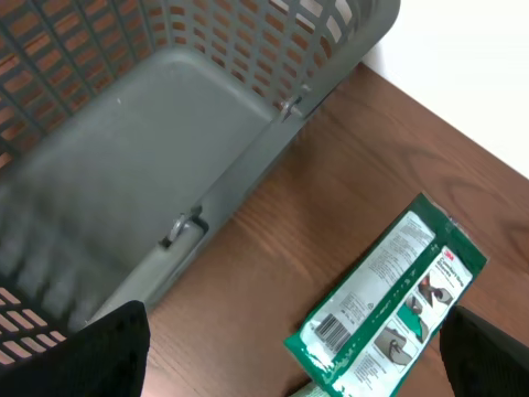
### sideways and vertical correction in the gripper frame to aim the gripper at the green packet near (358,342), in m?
0.071 m to the right and 0.267 m down.

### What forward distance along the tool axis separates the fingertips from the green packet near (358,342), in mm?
Roughly 235 mm.

